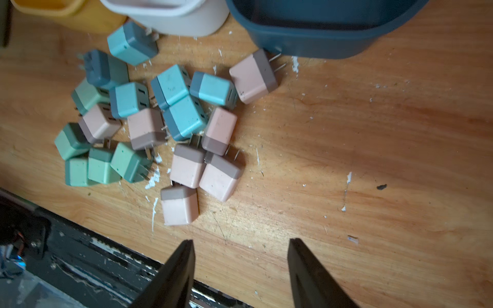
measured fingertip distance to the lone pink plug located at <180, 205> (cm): 15.0
